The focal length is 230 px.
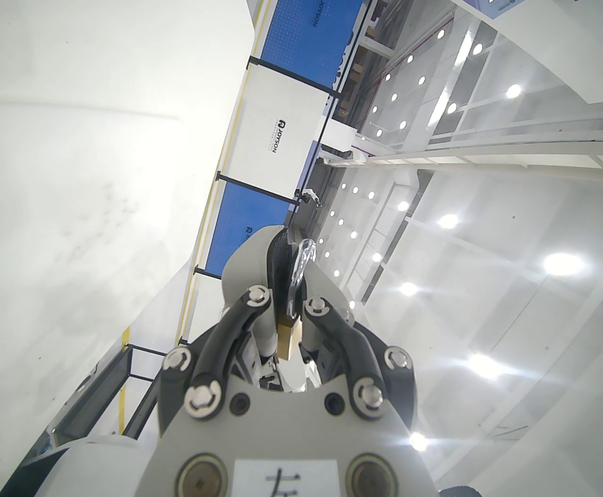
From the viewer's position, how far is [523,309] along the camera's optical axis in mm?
4915

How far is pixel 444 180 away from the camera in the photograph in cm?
798.6

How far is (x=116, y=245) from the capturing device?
27.0cm

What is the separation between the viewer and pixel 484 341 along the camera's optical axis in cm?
557.1

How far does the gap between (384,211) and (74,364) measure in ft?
36.09

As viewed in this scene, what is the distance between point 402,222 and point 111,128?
34.508 ft

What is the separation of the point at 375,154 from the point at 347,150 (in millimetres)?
1353

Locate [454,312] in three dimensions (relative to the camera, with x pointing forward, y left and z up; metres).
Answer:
(6.531, -4.803, -1.904)

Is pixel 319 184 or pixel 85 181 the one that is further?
pixel 319 184

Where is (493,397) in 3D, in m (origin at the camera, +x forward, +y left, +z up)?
(4.995, -4.822, -3.595)

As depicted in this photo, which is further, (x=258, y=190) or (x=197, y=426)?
(x=258, y=190)

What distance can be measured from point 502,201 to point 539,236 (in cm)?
143.2

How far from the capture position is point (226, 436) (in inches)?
4.81

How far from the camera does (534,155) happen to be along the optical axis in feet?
14.49

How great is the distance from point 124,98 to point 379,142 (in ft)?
41.48

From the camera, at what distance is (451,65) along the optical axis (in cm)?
685.2

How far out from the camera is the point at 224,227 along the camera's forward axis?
343.4 cm

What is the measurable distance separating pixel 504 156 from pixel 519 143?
0.40m

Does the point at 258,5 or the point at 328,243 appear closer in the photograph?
the point at 258,5

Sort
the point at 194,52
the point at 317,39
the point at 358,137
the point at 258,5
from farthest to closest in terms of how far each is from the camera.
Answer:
the point at 358,137, the point at 317,39, the point at 258,5, the point at 194,52

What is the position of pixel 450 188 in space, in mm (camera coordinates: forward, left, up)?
(7660, -5488, 2098)

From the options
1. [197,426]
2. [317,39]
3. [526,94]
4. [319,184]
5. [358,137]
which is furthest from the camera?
[319,184]

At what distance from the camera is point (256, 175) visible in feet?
10.34
